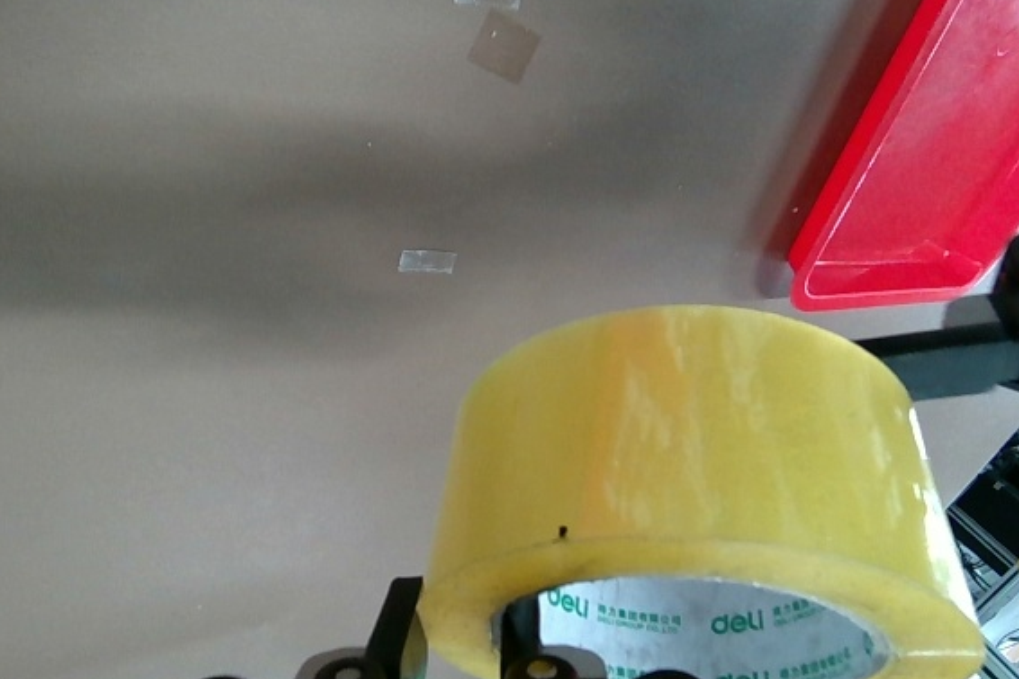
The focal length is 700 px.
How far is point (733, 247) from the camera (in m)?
0.474
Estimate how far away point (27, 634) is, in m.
0.394
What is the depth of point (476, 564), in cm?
12.0
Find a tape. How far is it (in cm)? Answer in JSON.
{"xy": [701, 479], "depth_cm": 10.8}
